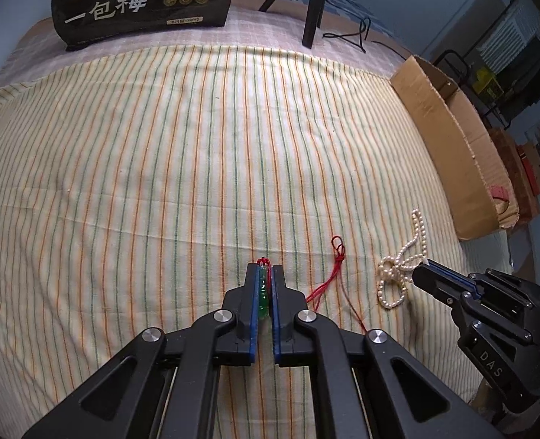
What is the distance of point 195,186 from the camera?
14.3cm

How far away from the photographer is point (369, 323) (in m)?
0.145

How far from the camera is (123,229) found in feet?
0.397

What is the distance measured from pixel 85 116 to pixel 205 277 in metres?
0.168

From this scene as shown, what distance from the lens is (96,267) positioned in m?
0.108

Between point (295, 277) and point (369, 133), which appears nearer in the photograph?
point (295, 277)

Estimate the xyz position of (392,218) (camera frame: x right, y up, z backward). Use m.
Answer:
(0.107, 0.000, -0.180)

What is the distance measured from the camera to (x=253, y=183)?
15.5 cm

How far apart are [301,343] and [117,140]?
0.566 feet

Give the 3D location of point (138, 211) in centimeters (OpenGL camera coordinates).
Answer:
(-8.2, 0.4, -12.7)

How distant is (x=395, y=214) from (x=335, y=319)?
0.350ft

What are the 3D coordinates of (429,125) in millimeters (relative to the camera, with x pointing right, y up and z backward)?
(204, 117, -221)

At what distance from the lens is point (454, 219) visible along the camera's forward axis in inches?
8.29

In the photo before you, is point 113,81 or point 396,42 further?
point 396,42

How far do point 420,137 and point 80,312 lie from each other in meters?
0.385

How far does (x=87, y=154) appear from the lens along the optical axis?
0.409ft

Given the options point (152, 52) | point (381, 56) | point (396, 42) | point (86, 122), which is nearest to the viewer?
point (86, 122)

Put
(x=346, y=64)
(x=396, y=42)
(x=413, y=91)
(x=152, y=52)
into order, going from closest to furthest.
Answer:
1. (x=152, y=52)
2. (x=413, y=91)
3. (x=346, y=64)
4. (x=396, y=42)

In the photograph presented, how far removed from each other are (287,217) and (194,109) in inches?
4.44

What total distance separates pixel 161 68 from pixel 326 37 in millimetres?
274

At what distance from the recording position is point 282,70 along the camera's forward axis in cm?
20.3

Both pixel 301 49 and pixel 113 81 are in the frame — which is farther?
pixel 301 49

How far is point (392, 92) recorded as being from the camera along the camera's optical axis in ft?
0.870
